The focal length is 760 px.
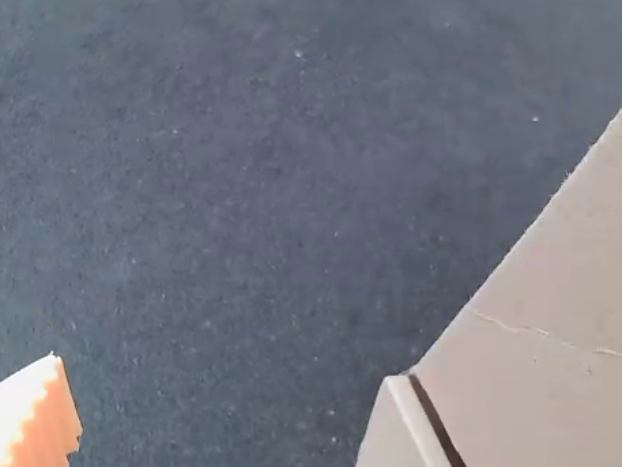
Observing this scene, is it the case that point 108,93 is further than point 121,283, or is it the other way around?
point 108,93

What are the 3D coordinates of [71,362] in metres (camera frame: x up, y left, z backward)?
(-0.049, 0.093, -0.271)

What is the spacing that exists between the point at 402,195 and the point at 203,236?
0.288 ft

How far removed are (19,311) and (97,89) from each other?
0.383ft

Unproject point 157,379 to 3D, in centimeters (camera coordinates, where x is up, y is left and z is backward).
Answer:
(-5.4, 5.8, -27.3)

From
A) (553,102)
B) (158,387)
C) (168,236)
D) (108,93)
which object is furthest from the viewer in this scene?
(553,102)

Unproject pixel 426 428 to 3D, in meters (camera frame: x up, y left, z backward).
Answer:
(-0.054, -0.031, -0.200)

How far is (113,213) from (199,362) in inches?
2.98

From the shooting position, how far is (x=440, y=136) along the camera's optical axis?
1.130ft

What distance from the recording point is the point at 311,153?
33.1 cm

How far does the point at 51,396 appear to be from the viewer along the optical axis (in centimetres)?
12.0

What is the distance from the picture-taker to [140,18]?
1.197 feet

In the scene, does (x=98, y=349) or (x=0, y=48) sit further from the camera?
(x=0, y=48)

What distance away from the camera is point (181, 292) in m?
0.292

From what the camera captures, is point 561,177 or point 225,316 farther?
point 561,177

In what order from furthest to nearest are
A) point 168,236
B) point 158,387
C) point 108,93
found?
point 108,93
point 168,236
point 158,387

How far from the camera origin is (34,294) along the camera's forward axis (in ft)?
0.929

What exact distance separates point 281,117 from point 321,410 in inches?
5.38

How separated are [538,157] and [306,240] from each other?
0.122 meters

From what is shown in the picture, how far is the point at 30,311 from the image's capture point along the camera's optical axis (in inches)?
11.01

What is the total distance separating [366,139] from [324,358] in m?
0.107

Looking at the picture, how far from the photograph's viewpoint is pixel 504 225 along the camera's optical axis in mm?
324

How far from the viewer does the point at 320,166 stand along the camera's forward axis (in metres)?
0.328
